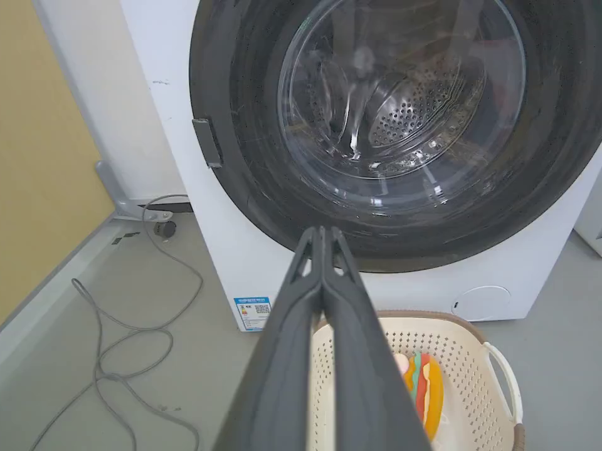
Camera-to-pixel (207, 431) range? (in mm)
Answer: 566 millimetres
Which has the larger distance to the camera, the white washing machine located at (231, 264) or pixel (190, 273)?
Answer: Pixel (190, 273)
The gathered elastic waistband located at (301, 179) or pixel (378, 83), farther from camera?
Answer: I can't spot any gathered elastic waistband.
Say whether pixel (321, 200) sits closer to the lens than pixel (214, 352) does.
Answer: Yes
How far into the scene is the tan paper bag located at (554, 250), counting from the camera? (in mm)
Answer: I can't tell, because I don't see any tan paper bag.
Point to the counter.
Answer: I can't find the counter in this picture.
